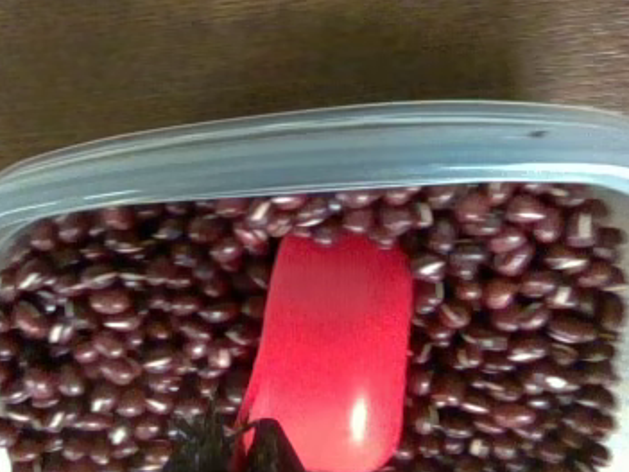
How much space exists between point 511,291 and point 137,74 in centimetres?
11.5

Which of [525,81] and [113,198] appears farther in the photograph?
[525,81]

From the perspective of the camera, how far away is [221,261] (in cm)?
12.4

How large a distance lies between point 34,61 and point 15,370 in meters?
0.094

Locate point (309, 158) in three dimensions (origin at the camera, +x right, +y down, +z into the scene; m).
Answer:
(-0.001, -0.012, 0.092)

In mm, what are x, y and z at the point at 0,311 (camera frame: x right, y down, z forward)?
(-67, 16, 118)

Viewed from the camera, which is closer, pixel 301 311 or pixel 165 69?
pixel 301 311

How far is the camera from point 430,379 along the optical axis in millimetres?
139

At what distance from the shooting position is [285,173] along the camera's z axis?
93mm

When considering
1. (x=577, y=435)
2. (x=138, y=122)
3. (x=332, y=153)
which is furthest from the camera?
(x=138, y=122)

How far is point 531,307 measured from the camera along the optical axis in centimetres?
13.2

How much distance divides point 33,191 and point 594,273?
0.370ft

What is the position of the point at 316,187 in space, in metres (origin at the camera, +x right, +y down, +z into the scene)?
(0.000, -0.008, 0.096)

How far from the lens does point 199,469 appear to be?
2.82 inches

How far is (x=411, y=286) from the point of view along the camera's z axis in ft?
0.422

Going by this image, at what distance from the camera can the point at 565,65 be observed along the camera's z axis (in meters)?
0.154

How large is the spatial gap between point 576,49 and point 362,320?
9.0 centimetres

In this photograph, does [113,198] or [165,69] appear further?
[165,69]

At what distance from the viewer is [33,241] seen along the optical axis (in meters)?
0.112

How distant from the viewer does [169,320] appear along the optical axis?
0.126m

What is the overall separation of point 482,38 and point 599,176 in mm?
77

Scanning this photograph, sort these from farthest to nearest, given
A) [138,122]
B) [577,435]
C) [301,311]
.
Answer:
1. [138,122]
2. [577,435]
3. [301,311]

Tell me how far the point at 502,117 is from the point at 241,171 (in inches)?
1.58
